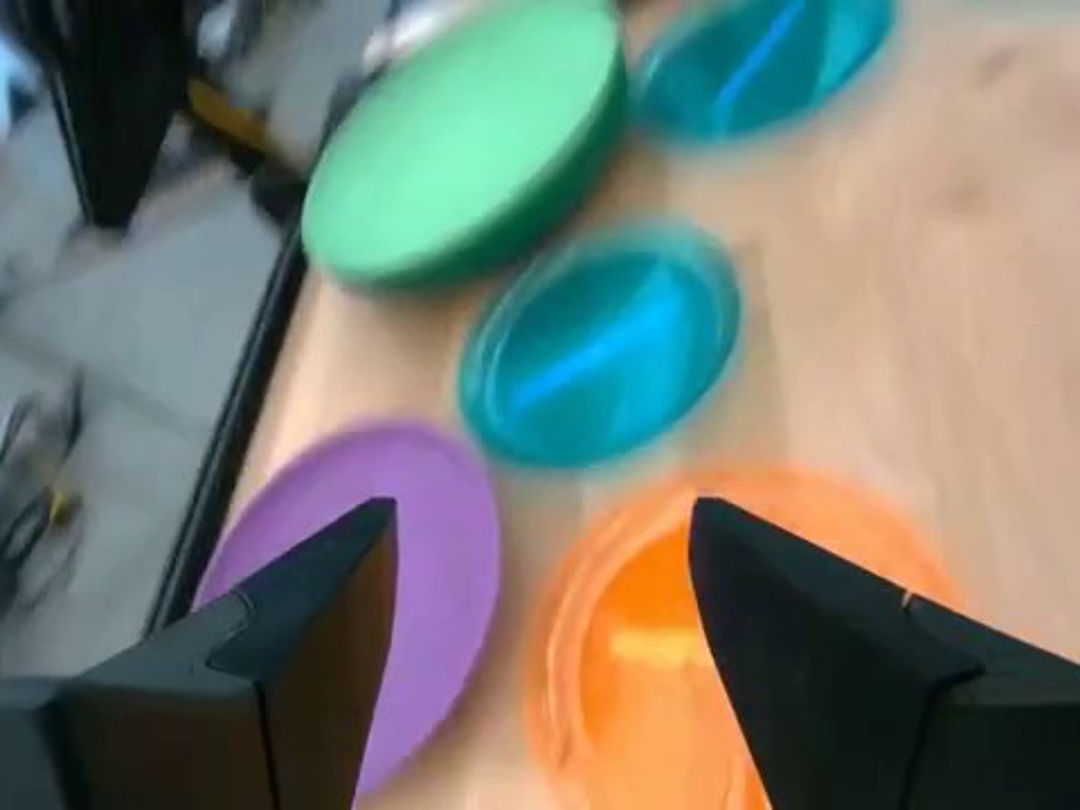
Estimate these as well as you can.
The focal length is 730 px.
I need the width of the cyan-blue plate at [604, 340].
15.8 centimeters
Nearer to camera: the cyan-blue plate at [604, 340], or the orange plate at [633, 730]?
the orange plate
